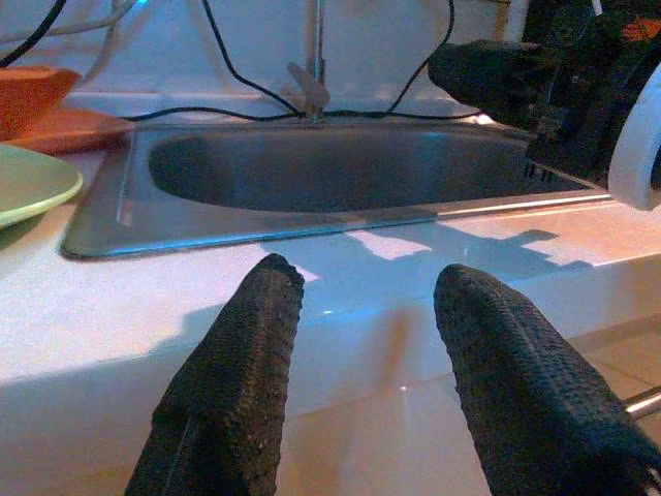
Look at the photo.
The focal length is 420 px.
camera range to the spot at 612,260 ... 19.2 cm
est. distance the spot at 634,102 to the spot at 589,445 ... 12.9 cm
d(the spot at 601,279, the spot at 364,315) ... 12.4 cm
